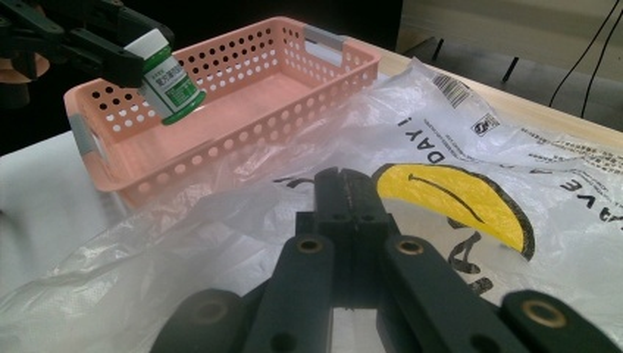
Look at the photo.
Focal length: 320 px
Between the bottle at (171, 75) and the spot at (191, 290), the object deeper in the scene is the spot at (191, 290).
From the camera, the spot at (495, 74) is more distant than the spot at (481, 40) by 306 mm.
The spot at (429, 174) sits 261 mm from the camera.
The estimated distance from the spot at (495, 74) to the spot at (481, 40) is 393 mm.
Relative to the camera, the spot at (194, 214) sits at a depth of 294 mm.
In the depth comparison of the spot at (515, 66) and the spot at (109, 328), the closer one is the spot at (109, 328).
